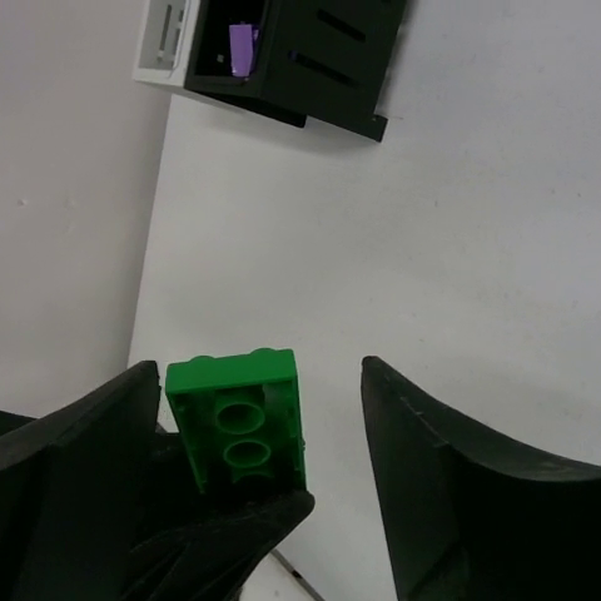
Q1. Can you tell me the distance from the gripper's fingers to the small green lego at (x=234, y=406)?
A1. 24 mm

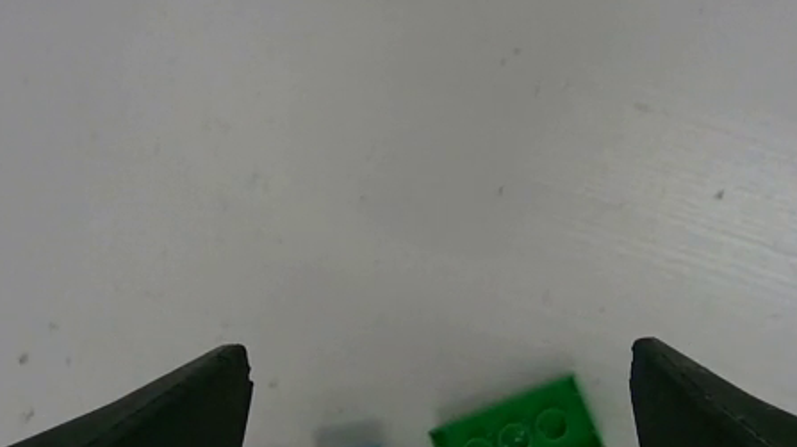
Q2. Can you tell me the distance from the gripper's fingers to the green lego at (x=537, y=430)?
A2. 140 mm

